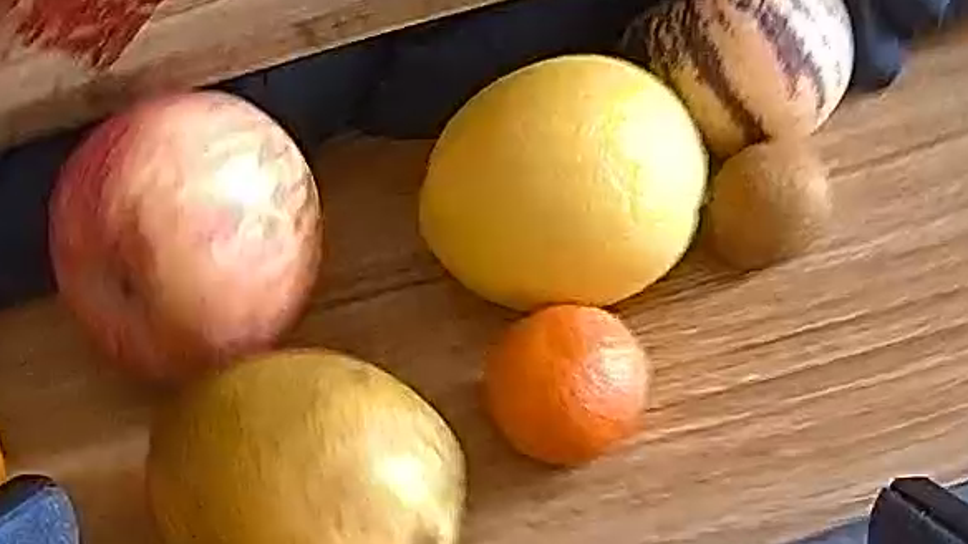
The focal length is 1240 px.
(1) When shrinking the frame from the left edge only, which survives the crop longest, the small brown round fruit at column 774, row 204 or the red crumb stain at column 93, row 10?
Solution: the small brown round fruit
(2) Scanning this image right to left, as in Arabic, would you reach the striped melon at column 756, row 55 after or before the centre?
Solution: before
(3) Quick one: tapping the small brown round fruit at column 774, row 204 to move it farther from the red crumb stain. left or right side, as seen in the image?
Solution: left
(4) If the photo is revealed on screen with a downward wipe, which of the red crumb stain or the small brown round fruit at column 774, row 204 shows up first?
Solution: the red crumb stain
(5) Which way should the striped melon slide to get farther from the centre of the photo, right or left?
Solution: right
